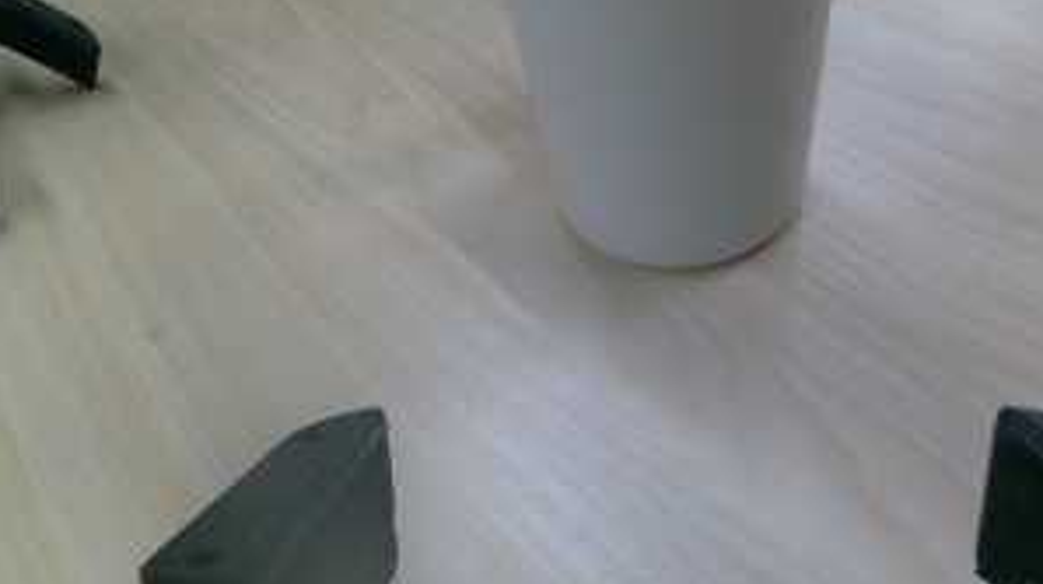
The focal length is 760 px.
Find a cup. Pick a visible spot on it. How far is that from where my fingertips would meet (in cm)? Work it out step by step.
Where the fingertips would meet: at (678, 445), depth ≈ 11.2 cm
Cup: at (673, 113), depth ≈ 16.3 cm
Forward = object depth - fingertip depth = 16.3 - 11.2 = 5.1 cm
Right of the fingertips ≈ 0.3 cm
Down from the fingertips ≈ -6.8 cm
Total distance = √(forward² + right² + down²) = √(5.1² + 0.3² + (-6.8)²) = 8.5 cm
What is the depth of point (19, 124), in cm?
29.5
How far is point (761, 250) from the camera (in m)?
0.207
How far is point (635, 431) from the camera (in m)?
0.178
